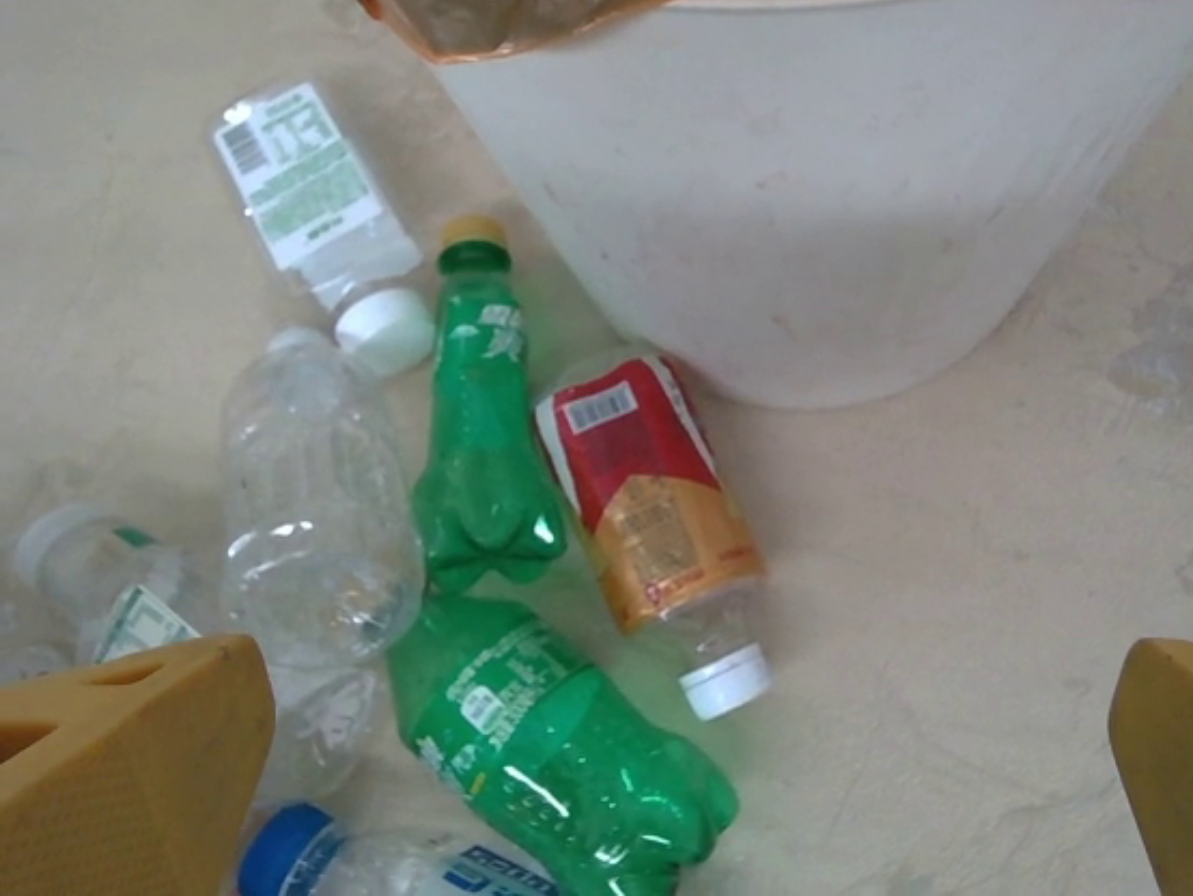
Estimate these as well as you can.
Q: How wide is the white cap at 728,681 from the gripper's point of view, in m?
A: 0.017 metres.
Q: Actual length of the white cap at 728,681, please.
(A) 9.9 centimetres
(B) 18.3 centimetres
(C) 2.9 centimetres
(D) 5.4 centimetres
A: (C) 2.9 centimetres
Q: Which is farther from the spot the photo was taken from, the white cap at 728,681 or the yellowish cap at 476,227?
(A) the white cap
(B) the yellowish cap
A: (B) the yellowish cap
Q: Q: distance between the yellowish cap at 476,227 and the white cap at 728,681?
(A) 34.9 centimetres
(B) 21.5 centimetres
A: (B) 21.5 centimetres
